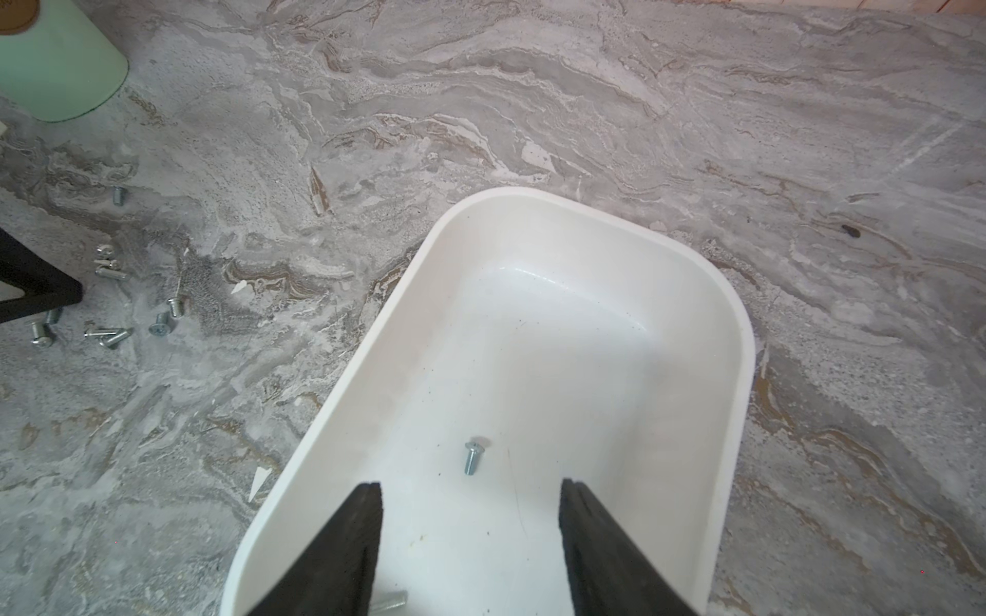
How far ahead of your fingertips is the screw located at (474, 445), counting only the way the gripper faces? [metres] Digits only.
0.087

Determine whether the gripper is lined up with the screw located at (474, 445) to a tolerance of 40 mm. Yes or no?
no

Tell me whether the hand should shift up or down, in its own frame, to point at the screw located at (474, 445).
down

